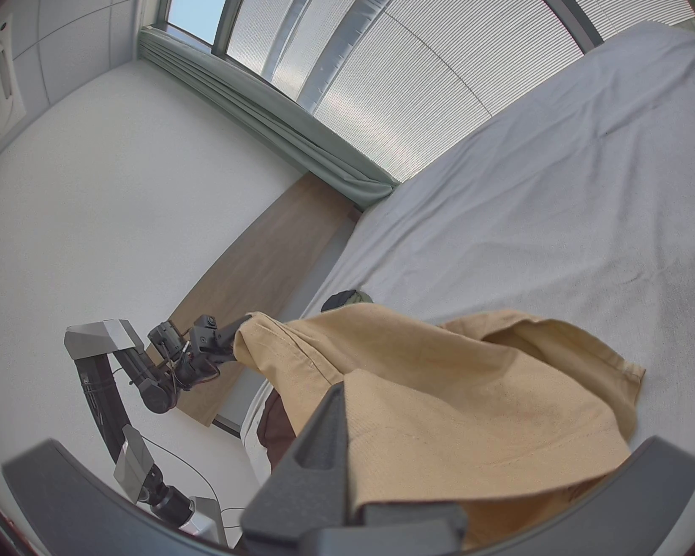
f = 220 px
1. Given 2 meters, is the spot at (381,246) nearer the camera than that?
Yes.
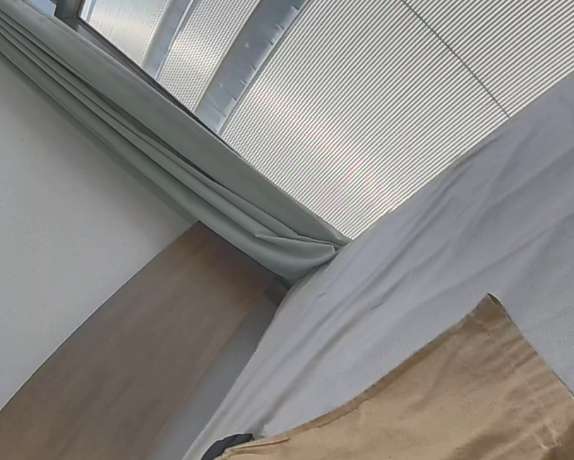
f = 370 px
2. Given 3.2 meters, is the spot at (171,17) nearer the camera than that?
Yes.
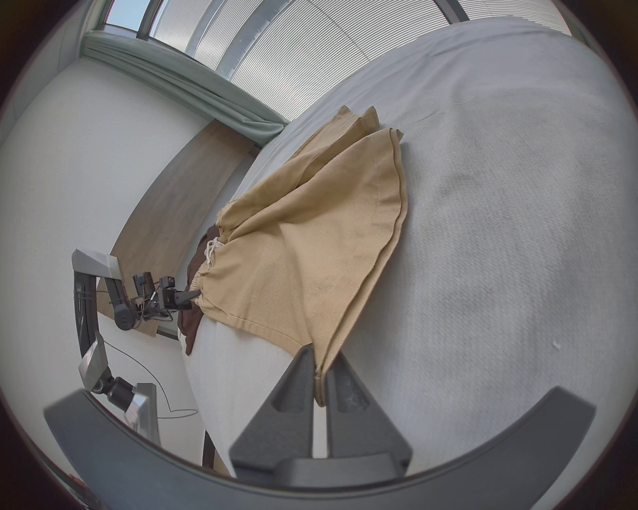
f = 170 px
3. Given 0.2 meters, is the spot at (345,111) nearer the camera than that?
No.
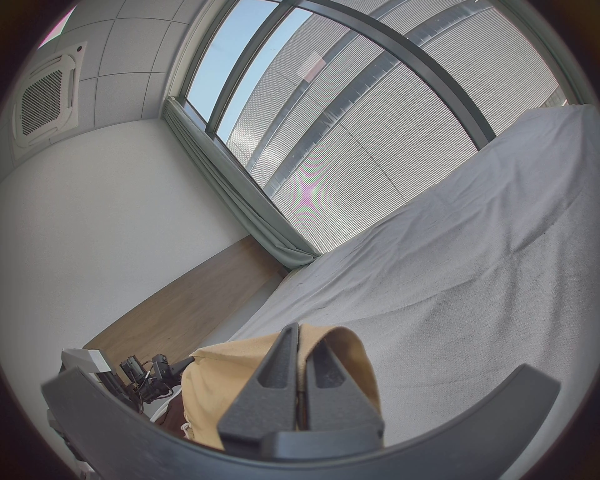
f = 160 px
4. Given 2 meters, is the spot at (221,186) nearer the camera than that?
Yes.
